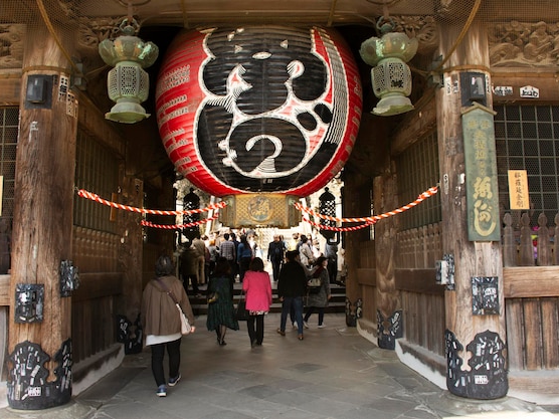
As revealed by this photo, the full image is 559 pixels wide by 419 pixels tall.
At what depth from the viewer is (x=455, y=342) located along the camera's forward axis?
5769 mm

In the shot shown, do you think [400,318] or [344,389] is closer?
[344,389]

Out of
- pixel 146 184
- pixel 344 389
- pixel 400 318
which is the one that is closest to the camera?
pixel 344 389

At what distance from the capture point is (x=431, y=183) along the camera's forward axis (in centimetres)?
731

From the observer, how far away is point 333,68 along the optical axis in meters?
5.83

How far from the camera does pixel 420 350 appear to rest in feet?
24.7

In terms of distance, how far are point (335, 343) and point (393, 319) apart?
1823 mm

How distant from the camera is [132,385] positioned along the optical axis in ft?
22.8

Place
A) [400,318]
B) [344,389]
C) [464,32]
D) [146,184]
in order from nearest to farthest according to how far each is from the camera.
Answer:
[464,32], [344,389], [400,318], [146,184]

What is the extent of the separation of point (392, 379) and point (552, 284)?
2.57 m

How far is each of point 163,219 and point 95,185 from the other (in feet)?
12.6

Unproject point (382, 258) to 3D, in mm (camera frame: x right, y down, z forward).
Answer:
(1917, 917, 9193)

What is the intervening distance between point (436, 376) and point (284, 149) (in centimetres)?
379

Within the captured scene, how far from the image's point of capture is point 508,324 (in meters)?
6.04

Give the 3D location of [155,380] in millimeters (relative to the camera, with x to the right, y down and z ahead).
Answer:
(-1693, 2329, 6683)

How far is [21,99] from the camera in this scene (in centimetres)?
584

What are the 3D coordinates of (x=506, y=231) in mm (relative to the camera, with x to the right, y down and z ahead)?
(2808, 274, 6139)

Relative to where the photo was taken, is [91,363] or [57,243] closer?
[57,243]

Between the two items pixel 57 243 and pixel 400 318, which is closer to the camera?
pixel 57 243

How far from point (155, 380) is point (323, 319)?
23.5ft

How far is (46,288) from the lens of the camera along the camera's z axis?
5.51 metres

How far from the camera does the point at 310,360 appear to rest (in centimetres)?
849

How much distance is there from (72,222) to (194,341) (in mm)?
5085
